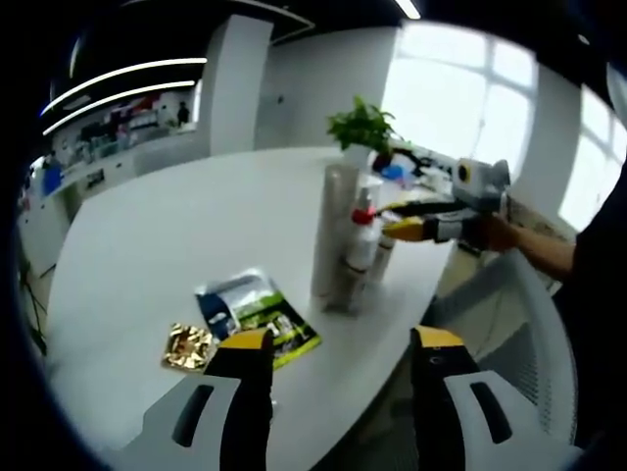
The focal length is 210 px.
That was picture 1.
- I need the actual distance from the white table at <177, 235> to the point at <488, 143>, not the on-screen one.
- 2423 mm.
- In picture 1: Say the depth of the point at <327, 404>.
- 165 mm.
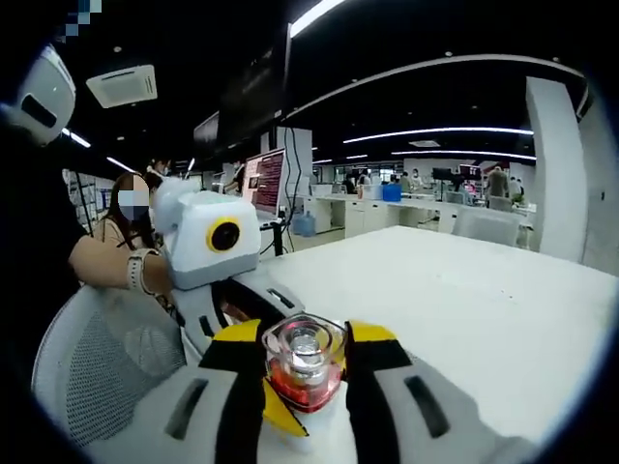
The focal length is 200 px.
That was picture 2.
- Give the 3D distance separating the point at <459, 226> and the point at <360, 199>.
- 2021 mm.
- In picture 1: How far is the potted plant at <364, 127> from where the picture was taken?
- 912 mm.
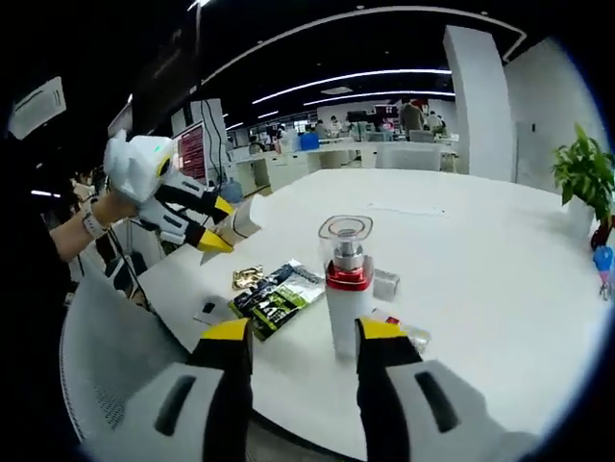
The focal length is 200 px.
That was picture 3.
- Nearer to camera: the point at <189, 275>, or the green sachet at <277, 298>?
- The green sachet at <277, 298>.
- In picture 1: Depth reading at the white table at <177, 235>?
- 340 mm.
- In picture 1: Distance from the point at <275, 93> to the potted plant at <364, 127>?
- 2614 mm.
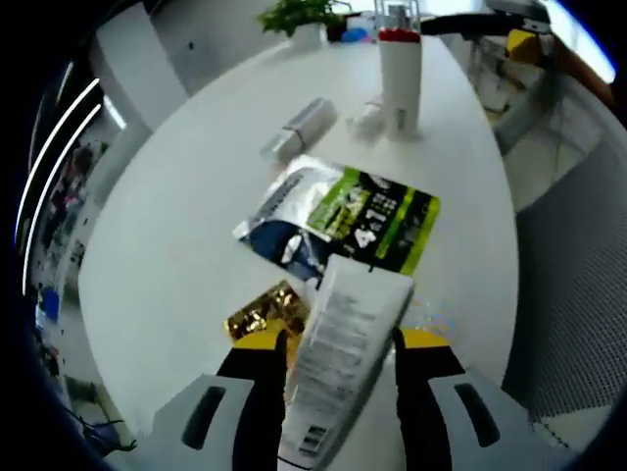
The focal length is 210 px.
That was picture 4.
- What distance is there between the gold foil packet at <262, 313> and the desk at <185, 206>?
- 214 mm.
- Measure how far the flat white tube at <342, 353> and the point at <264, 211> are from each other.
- 144 mm.
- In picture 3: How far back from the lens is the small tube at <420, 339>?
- 171 mm.
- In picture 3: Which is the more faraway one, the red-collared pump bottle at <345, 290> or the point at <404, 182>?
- The point at <404, 182>.
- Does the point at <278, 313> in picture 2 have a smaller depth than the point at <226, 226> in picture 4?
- Yes.
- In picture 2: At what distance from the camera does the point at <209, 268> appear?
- 134 mm.
